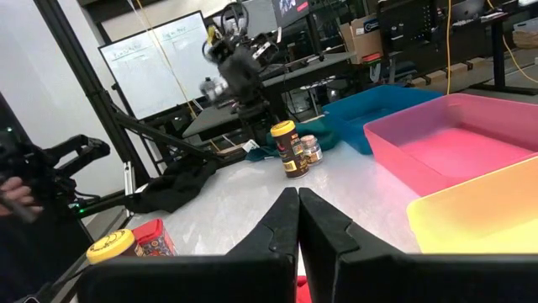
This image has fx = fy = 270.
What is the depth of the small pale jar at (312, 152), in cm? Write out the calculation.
True span ≈ 6.1 cm
Edges: (306, 136), (317, 162)
Span in pixels = √((317 − 306)² + (162 − 136)²) = 28 px
Distance from the camera = focal length × true span ÷ span in pixels = 270 × 6.1 ÷ 28 = 58.8 cm
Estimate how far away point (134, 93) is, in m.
2.984
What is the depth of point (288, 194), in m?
0.096
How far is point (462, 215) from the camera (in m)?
0.252
